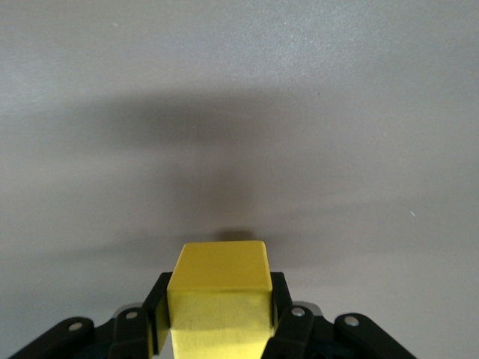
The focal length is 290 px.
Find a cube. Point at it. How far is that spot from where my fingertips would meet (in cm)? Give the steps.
Where the fingertips would meet: at (222, 286), depth ≈ 16.4 cm
Cube: at (218, 300), depth ≈ 13.2 cm
Forward = object depth − fingertip depth = 13.2 − 16.4 = -3.2 cm
Right of the fingertips ≈ 0.1 cm
Down from the fingertips ≈ -0.5 cm
Straight-line distance = √(forward² + right² + down²) = √((-3.2)² + 0.1² + (-0.5)²) = 3.2 cm
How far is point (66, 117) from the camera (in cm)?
17.3
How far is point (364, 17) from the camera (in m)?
0.151
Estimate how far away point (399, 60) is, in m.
0.157
